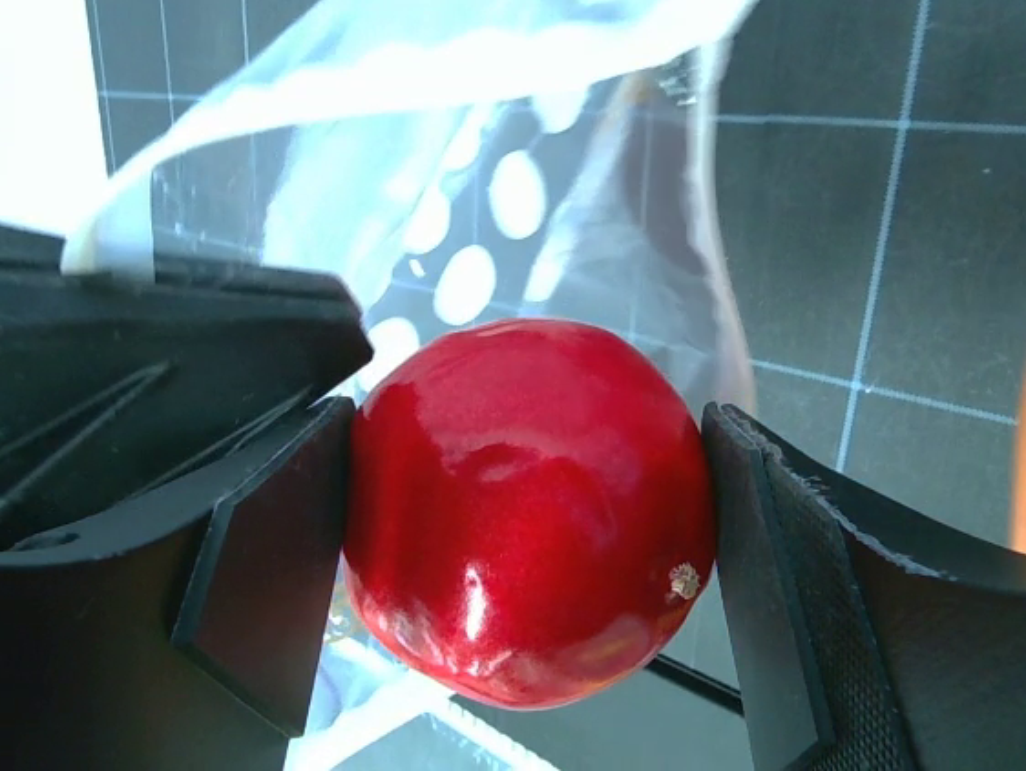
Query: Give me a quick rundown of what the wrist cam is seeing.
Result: A black two-jaw gripper is holding a shiny red round object with a small tan spot near its lower right. Behind it is a clear plastic bag with white oval dots, over a dark surface marked with a light grid. Part of a bright white area shows at the upper left.
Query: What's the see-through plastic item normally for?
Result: It's for holding or packing things, like produce.
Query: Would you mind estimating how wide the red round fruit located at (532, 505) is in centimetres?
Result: 6.5 cm
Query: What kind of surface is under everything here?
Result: A dark, flat surface with pale grid lines, like a cutting mat.
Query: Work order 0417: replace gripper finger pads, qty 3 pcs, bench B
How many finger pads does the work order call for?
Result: 3 pcs
